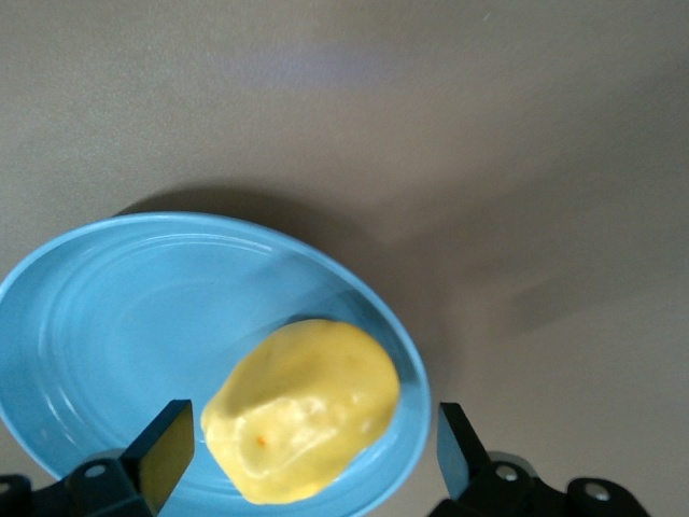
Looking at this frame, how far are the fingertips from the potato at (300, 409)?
0.4 inches
